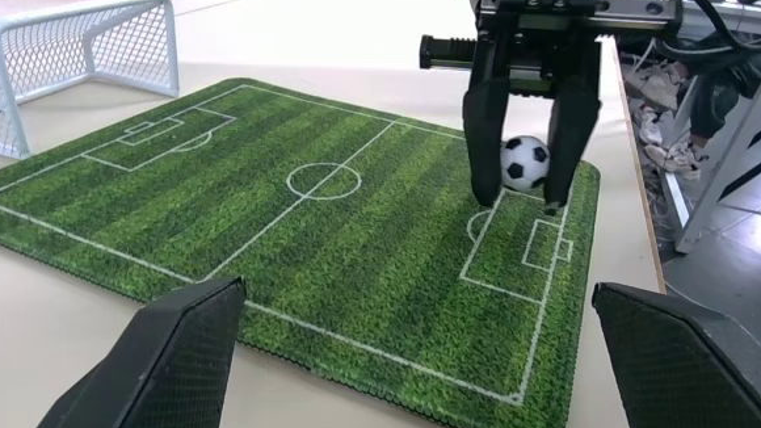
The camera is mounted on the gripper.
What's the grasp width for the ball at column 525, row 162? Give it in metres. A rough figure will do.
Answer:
0.02 metres.
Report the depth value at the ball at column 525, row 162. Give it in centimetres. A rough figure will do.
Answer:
22 centimetres.
